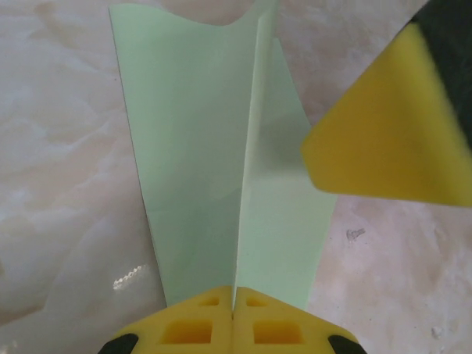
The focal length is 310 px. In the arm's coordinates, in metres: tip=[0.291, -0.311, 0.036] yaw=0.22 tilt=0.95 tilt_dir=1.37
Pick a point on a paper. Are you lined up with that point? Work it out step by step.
Paper: at (219, 124)
Spot straight below the gripper: (202, 304)
Error right in the image ~ 0.004 m
Error up in the image ~ 0.076 m
Image right, in the arm's axes = (cos(yaw), sin(yaw)) = (cos(0.22), sin(0.22)) = (0.976, 0.218)
Image up, in the arm's axes = (-sin(yaw), cos(yaw)) = (-0.218, 0.976)
Move = error right * image right + error up * image up = 0.004 * (0.976, 0.218) + 0.076 * (-0.218, 0.976) = (-0.013, 0.075) m
Goal = tip + move = (0.291, -0.311) + (-0.013, 0.075) = (0.278, -0.236) m
Length of the move = sqrt((-0.013)**2 + 0.075**2) = 0.076 m
Lined up (within 0.02 m)? 0.076 >= 0.02, so no
